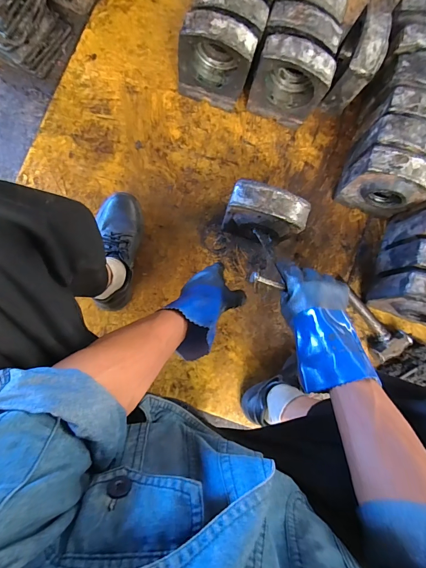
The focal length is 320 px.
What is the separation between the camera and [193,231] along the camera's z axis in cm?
81.0

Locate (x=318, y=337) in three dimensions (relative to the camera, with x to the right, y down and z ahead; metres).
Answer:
(0.151, 0.077, 0.455)

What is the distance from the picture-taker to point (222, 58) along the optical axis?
773mm

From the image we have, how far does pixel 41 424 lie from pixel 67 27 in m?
0.93

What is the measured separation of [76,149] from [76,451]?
739 mm

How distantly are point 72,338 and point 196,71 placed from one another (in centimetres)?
70.5

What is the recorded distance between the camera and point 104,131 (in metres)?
0.79

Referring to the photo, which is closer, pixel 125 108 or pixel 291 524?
pixel 291 524

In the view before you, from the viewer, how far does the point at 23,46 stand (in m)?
0.68

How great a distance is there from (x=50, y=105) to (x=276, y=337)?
0.80 m

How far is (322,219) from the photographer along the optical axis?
860mm

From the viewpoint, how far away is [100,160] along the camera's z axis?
0.79 m

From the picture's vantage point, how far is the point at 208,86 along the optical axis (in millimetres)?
789

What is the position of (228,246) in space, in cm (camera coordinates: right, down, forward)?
(3.9, -9.6, 82.1)

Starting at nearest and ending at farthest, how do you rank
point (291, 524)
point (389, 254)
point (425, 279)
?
point (291, 524) → point (425, 279) → point (389, 254)

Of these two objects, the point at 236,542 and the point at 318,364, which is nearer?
the point at 236,542

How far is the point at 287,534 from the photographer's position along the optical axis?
289mm

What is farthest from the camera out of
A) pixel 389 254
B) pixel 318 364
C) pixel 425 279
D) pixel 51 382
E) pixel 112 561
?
pixel 389 254

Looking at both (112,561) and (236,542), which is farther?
(112,561)

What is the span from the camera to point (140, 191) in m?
0.80

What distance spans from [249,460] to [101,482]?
4.73 inches

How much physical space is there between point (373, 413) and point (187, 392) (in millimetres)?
475

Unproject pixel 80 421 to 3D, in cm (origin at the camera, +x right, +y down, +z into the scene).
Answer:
(-10.5, 10.9, 24.9)
